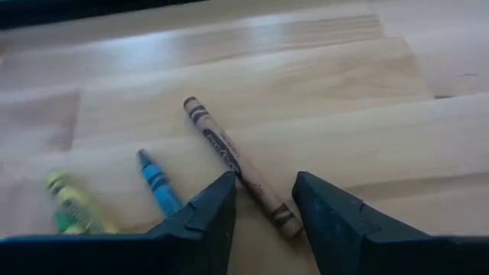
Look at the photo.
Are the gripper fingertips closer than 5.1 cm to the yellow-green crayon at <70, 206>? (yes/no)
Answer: no
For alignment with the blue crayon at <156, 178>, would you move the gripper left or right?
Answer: left
